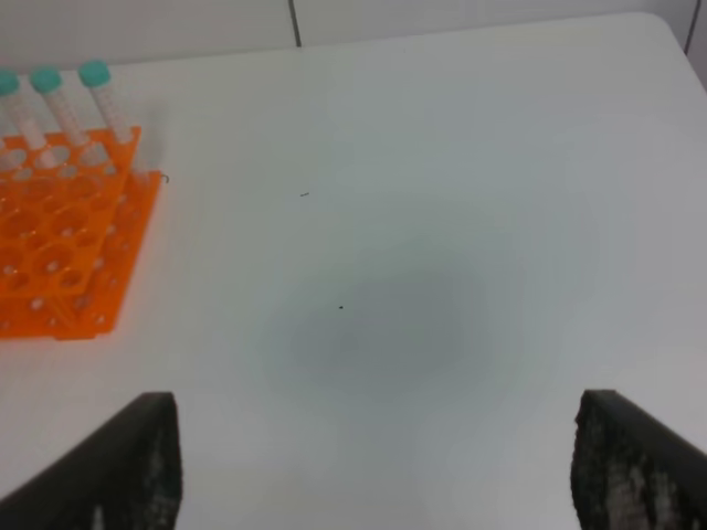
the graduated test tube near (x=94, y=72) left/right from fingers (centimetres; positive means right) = -17.6
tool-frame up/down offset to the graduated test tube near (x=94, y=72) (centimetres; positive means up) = 1.5
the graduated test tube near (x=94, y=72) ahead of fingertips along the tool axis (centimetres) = 40.3
